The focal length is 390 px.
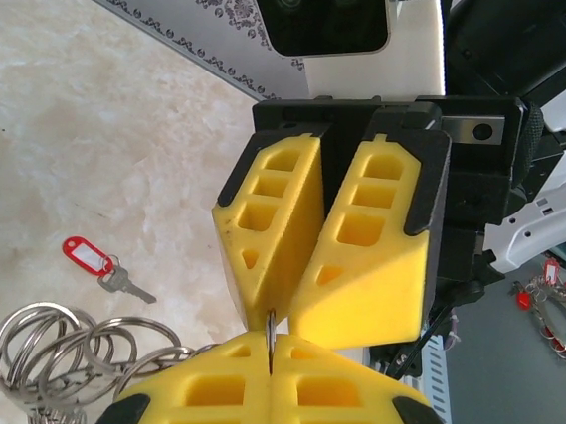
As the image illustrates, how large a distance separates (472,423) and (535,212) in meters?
0.27

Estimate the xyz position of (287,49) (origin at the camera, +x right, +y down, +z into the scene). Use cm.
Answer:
(0.2, -5.8, 13.8)

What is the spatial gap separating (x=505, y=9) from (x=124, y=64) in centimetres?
46.7

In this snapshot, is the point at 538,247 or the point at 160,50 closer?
the point at 538,247

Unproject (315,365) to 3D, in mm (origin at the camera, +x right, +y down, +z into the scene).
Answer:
(6, 29, 75)

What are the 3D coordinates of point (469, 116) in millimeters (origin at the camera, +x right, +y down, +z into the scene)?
(63, -32, 134)

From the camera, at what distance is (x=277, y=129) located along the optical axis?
0.15m

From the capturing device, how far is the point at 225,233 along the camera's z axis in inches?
4.34

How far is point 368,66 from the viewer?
139 millimetres

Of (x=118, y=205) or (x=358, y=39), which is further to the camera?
(x=118, y=205)

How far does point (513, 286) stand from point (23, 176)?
0.74 metres

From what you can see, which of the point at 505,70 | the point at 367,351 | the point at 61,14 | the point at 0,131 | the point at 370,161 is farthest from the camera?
the point at 61,14

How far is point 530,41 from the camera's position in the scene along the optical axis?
16.8cm

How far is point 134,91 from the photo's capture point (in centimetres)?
48.7

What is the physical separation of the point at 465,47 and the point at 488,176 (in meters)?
0.08

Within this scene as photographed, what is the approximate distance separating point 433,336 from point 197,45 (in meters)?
0.58

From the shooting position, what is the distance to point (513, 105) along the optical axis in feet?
0.42

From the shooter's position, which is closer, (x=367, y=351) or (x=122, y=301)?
(x=122, y=301)

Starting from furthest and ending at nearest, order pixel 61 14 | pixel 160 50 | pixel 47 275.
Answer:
pixel 160 50
pixel 61 14
pixel 47 275

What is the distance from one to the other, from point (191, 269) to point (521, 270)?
628 millimetres

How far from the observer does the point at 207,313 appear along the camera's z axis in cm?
37.7

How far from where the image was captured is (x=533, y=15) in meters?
0.16

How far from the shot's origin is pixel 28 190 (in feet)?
1.15
